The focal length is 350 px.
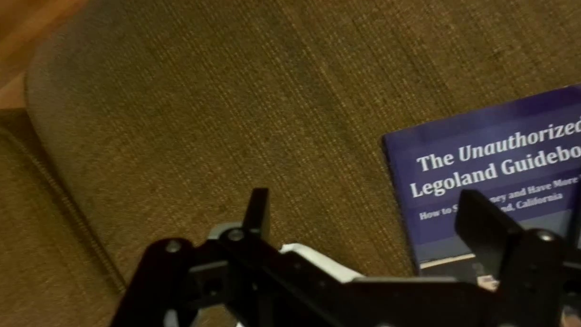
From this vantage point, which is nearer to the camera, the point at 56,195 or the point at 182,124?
the point at 182,124

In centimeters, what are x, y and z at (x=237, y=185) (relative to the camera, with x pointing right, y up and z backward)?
(-4.4, -1.8, -28.7)

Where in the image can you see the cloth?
(322, 261)

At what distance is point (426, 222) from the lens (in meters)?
0.263

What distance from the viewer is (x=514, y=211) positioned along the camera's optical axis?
0.836ft

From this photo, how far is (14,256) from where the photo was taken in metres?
0.312

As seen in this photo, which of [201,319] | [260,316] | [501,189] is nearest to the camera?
[260,316]

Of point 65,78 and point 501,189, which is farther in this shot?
point 65,78

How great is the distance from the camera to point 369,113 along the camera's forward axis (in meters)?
0.273

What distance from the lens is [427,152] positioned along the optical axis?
265 mm

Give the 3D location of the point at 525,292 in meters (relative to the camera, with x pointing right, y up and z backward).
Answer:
(0.055, -0.030, -0.082)

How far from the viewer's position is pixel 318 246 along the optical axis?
27.5cm

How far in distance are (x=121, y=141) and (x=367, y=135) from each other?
0.208 m

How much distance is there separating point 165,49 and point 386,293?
27.9 centimetres

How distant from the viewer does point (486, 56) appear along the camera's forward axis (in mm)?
263

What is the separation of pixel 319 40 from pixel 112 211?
22.8cm

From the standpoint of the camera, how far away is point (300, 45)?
0.926 feet

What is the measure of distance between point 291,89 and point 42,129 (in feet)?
0.771
